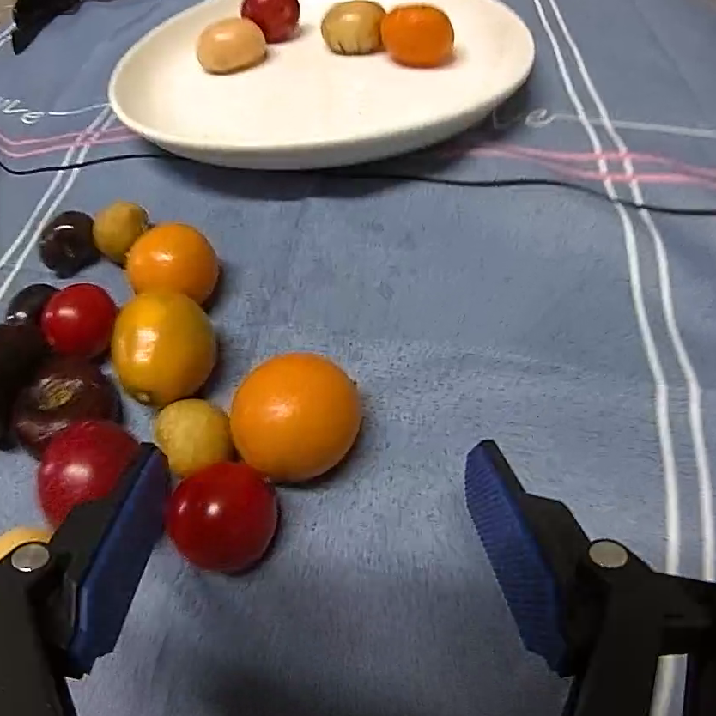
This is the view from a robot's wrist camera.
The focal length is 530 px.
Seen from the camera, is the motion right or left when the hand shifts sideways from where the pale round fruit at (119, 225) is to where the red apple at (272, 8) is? right
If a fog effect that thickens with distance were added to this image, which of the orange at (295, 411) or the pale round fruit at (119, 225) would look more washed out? the pale round fruit
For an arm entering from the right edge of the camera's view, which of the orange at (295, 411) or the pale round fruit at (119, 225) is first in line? the orange
